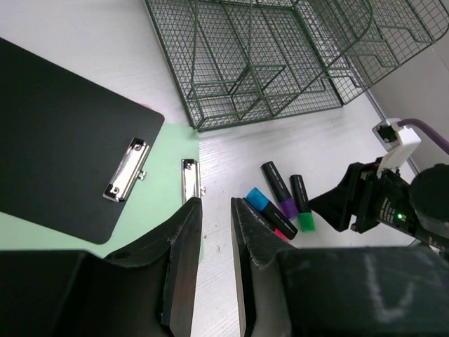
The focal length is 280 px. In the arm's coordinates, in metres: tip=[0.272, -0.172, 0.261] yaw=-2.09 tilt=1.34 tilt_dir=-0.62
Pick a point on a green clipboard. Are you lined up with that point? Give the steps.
Green clipboard: at (153, 201)
Spot straight below the gripper: (148, 259)
Offset right in the picture ≈ -0.003 m
Offset up in the picture ≈ 0.079 m
Picture right, in the arm's axes = (cos(yaw), sin(yaw)) = (cos(-2.09), sin(-2.09)) = (-0.496, -0.868)
Picture up, in the arm's axes = (-sin(yaw), cos(yaw)) = (0.868, -0.496)
Move = offset right × picture right + offset up × picture up = -0.003 × (-0.496, -0.868) + 0.079 × (0.868, -0.496) = (0.070, -0.037) m
New position = tip + move = (0.272, -0.172) + (0.070, -0.037) = (0.342, -0.209) m
Distance to move = √(0.070² + (-0.037)²) = 0.079 m
Lined up (within 0.02 m)? 0.079 ≥ 0.02, so no
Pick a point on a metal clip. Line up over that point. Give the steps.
Metal clip: at (119, 189)
Spot straight below the gripper: (148, 259)
Offset right in the picture ≈ -0.050 m
Offset up in the picture ≈ 0.089 m
Picture right, in the arm's axes = (cos(yaw), sin(yaw)) = (cos(-2.09), sin(-2.09)) = (-0.496, -0.868)
Picture up, in the arm's axes = (-sin(yaw), cos(yaw)) = (0.868, -0.496)
Move = offset right × picture right + offset up × picture up = -0.050 × (-0.496, -0.868) + 0.089 × (0.868, -0.496) = (0.102, -0.001) m
New position = tip + move = (0.272, -0.172) + (0.102, -0.001) = (0.374, -0.173) m
Distance to move = √(0.102² + (-0.001)²) = 0.102 m
Already lined up (within 0.02 m)? 0.102 ≥ 0.02, so no
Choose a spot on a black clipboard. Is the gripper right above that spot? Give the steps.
Black clipboard: at (69, 130)
Spot straight below the gripper: (148, 259)
Offset right in the picture ≈ -0.128 m
Offset up in the picture ≈ 0.165 m
Picture right, in the arm's axes = (cos(yaw), sin(yaw)) = (cos(-2.09), sin(-2.09)) = (-0.496, -0.868)
Picture up, in the arm's axes = (-sin(yaw), cos(yaw)) = (0.868, -0.496)
Move = offset right × picture right + offset up × picture up = -0.128 × (-0.496, -0.868) + 0.165 × (0.868, -0.496) = (0.207, 0.029) m
New position = tip + move = (0.272, -0.172) + (0.207, 0.029) = (0.479, -0.143) m
Distance to move = √(0.207² + 0.029²) = 0.209 m
Lined up (within 0.02 m)? 0.209 ≥ 0.02, so no
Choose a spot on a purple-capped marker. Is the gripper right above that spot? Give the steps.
Purple-capped marker: at (278, 186)
Spot straight below the gripper: (148, 259)
Offset right in the picture ≈ 0.203 m
Offset up in the picture ≈ 0.129 m
Picture right, in the arm's axes = (cos(yaw), sin(yaw)) = (cos(-2.09), sin(-2.09)) = (-0.496, -0.868)
Picture up, in the arm's axes = (-sin(yaw), cos(yaw)) = (0.868, -0.496)
Move = offset right × picture right + offset up × picture up = 0.203 × (-0.496, -0.868) + 0.129 × (0.868, -0.496) = (0.011, -0.240) m
New position = tip + move = (0.272, -0.172) + (0.011, -0.240) = (0.283, -0.412) m
Distance to move = √(0.011² + (-0.240)²) = 0.240 m
Lined up (within 0.02 m)? 0.240 ≥ 0.02, so no
